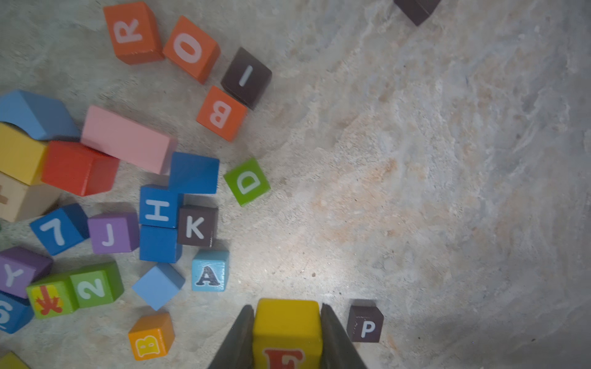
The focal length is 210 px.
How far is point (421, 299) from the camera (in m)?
0.22
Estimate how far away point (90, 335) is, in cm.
19.5
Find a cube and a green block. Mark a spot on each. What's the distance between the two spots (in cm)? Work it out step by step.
Cube: pixel (157, 287), depth ~ 17.8 cm
Green block: pixel (247, 182), depth ~ 16.9 cm
Offset across the image ~ 11.6 cm
Depth offset = 17.8 - 16.9 = 0.9 cm
Total distance = sqrt(offset across the image**2 + depth offset**2) = sqrt(11.6**2 + 0.9**2) = 11.6 cm
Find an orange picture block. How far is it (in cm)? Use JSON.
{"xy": [132, 26], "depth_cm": 14.5}
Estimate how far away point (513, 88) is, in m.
0.19
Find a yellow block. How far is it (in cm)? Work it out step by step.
Pixel: (286, 329)
Edge pixels: (253, 333), (321, 333)
Apparent size = 321 - 253 = 68 px
Physical size ~ 2.6 cm
Depth = focal length * physical size / apparent size = 210 * 2.6 / 68 = 8.0 cm
